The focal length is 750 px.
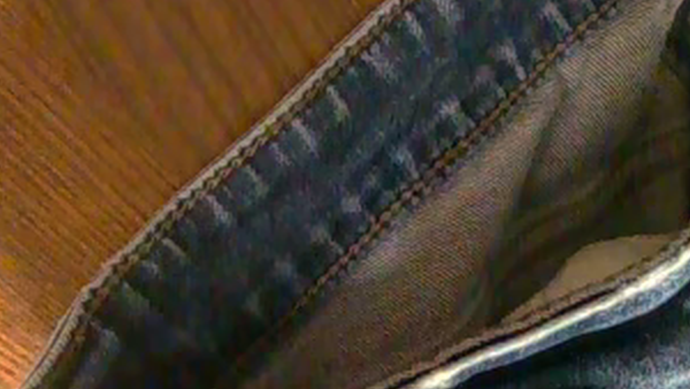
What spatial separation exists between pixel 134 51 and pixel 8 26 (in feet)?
0.076

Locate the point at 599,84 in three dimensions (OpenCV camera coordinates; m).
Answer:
(0.067, -0.029, 0.195)

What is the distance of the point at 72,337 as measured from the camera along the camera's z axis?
0.153 metres

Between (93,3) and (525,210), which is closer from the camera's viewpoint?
(93,3)

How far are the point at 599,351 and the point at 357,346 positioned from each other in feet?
0.207

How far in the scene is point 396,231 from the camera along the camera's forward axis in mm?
182

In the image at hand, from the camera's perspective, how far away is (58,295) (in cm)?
15.7

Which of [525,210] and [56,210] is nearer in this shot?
[56,210]

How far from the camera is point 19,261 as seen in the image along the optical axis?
15.3 cm

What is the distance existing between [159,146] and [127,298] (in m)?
0.033

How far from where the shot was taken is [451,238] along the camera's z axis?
18.5 centimetres

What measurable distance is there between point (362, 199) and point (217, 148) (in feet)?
0.118

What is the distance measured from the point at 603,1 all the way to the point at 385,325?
0.330 feet

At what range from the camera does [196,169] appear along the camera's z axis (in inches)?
6.48

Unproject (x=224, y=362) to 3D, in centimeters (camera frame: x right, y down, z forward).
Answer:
(-2.7, 3.8, 16.9)

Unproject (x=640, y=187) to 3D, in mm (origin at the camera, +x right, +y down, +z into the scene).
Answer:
(76, -2, 190)

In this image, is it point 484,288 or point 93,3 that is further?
point 484,288

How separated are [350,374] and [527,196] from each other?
64 mm

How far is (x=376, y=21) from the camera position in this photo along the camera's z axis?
174mm

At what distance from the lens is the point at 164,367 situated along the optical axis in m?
0.162

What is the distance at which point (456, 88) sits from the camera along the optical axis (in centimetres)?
18.2
